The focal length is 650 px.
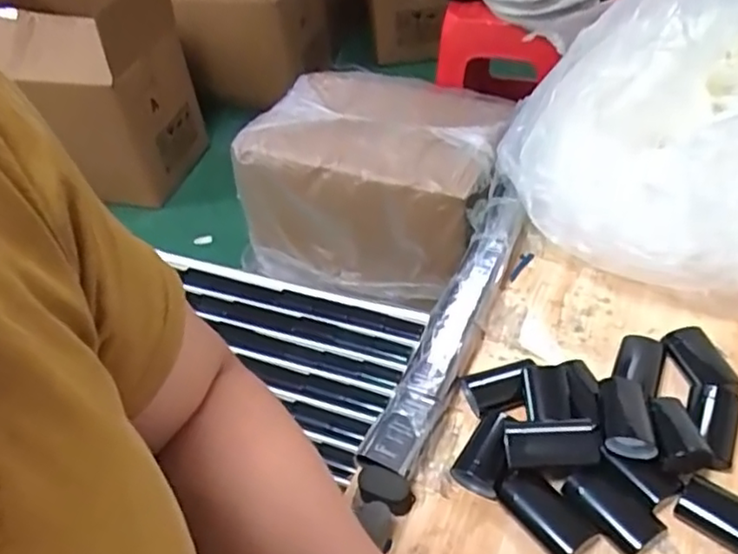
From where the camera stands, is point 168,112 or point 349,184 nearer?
point 349,184

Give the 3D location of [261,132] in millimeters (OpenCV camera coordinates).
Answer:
(-229, -309, 1390)

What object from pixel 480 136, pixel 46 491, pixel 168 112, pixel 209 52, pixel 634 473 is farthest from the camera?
pixel 209 52

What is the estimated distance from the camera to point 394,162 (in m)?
1.286

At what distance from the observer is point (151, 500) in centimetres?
21.3

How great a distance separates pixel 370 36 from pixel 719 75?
2.244 m

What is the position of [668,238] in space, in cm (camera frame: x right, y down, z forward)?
(22.9, -3.0, 49.7)

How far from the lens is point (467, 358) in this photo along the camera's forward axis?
20.89 inches

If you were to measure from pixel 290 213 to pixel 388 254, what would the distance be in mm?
249

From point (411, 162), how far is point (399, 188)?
6.3 centimetres

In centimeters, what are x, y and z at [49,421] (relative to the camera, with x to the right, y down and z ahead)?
(-9.5, 4.3, 19.4)

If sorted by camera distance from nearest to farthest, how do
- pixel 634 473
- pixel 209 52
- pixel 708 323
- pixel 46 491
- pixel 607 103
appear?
pixel 46 491 < pixel 634 473 < pixel 708 323 < pixel 607 103 < pixel 209 52

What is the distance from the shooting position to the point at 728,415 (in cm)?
46.3

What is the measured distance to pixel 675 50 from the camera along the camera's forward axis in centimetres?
59.9

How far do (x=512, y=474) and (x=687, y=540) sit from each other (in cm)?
11.3

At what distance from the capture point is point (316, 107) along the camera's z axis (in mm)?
1470

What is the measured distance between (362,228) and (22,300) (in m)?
1.127

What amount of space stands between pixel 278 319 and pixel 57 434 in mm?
770

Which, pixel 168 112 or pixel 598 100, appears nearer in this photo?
pixel 598 100

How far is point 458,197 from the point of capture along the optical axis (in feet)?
3.933

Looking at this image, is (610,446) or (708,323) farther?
(708,323)

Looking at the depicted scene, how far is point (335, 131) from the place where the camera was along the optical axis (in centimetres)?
136.6

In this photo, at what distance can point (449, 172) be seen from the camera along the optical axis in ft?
4.104
